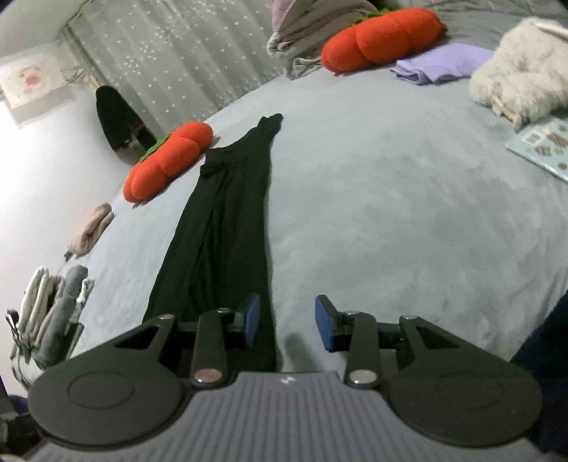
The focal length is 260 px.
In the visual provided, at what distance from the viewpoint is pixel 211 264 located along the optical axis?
27.6cm

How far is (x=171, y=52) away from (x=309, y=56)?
191.0 cm

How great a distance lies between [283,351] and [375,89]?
47.5 centimetres

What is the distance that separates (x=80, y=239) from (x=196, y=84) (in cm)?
208.3

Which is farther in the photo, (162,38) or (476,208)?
(162,38)

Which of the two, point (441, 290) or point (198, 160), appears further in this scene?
point (198, 160)

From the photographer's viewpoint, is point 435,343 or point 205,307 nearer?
point 435,343

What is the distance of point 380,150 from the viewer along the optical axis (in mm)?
275

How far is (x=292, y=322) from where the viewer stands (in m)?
0.180

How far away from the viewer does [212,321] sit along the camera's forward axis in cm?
8.8

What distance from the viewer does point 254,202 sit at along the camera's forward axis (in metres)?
0.331

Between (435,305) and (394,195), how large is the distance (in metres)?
0.113

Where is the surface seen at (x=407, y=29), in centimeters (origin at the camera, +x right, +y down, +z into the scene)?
(28.2, -48.0, 42.2)

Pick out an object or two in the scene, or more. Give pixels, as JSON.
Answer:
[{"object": "white wall", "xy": [43, 185]}]

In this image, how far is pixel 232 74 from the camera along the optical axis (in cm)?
217.1

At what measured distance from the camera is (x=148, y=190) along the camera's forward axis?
2.301 ft

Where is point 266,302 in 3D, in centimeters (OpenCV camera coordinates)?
(-1.6, 5.3, 20.7)

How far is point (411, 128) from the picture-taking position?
274 millimetres
